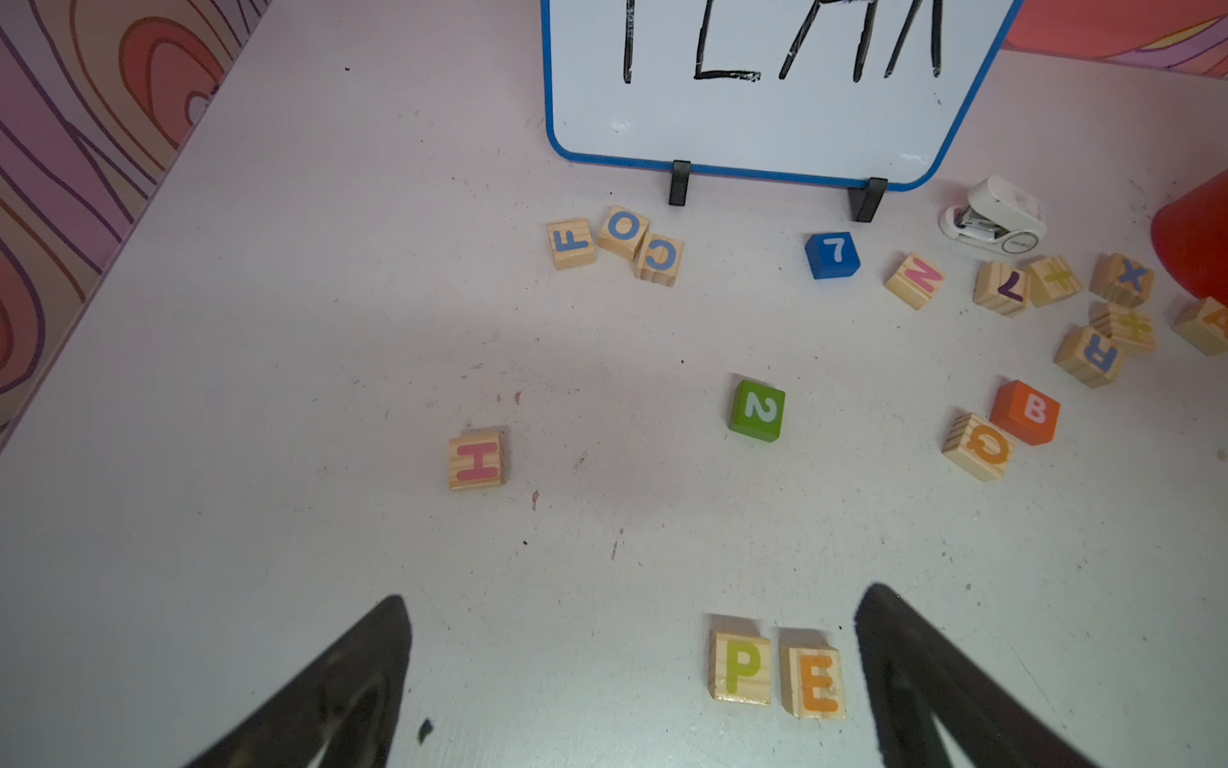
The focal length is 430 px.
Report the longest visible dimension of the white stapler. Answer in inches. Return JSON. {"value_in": 2.5}
